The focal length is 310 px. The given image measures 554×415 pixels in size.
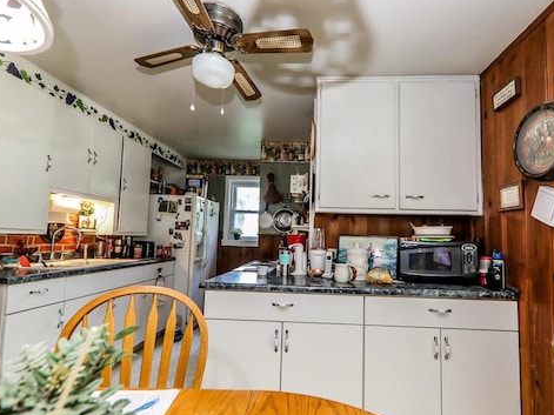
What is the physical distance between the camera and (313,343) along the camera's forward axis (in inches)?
67.9

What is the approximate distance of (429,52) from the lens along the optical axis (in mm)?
1897

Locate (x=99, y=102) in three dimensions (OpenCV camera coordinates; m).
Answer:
(-1.63, -0.97, 3.06)

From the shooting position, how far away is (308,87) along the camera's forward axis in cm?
247

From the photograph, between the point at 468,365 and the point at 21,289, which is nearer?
the point at 468,365

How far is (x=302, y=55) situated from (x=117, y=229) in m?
2.59

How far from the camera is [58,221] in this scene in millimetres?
3002

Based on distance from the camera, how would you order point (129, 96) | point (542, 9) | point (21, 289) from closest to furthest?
point (542, 9)
point (21, 289)
point (129, 96)

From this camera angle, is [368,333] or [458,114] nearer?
[368,333]

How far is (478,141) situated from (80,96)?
325cm

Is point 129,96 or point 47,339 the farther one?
point 129,96

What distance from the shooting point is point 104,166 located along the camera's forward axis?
3174 mm

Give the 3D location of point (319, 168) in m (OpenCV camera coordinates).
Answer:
(0.32, -0.28, 2.25)

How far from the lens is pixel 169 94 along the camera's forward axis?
2.78 m

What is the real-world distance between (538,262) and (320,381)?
133 centimetres

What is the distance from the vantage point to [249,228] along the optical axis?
5074 millimetres

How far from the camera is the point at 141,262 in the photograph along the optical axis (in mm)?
3224

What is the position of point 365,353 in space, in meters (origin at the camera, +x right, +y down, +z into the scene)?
(0.51, 0.83, 1.68)

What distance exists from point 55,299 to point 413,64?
2.91 m

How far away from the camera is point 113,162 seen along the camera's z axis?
10.9 feet

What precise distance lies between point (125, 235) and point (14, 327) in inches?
70.2

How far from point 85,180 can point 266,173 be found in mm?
1967

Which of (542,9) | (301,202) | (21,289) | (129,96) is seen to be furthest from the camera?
(301,202)
